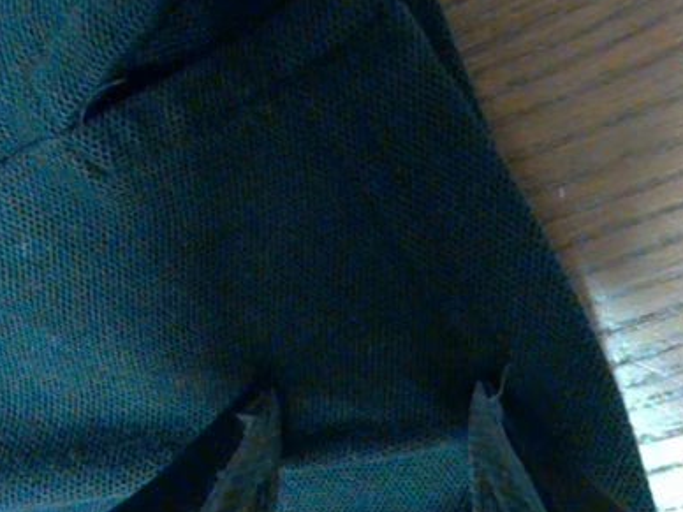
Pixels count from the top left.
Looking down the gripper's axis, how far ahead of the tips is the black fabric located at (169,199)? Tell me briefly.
0.9 centimeters forward.
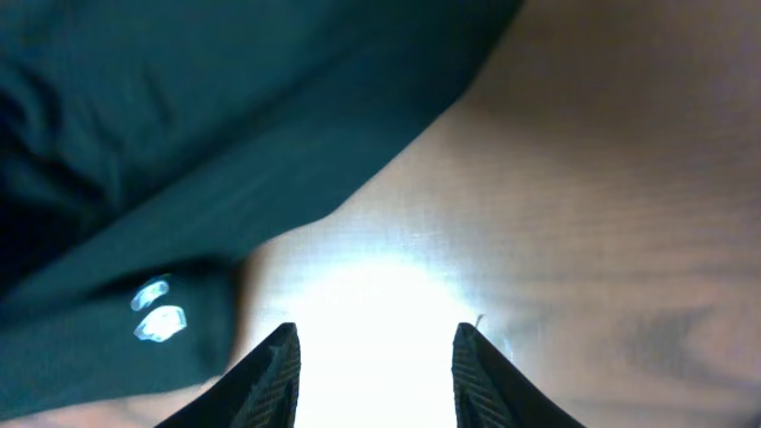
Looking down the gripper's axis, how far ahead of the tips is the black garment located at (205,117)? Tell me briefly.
15.5 centimeters forward.
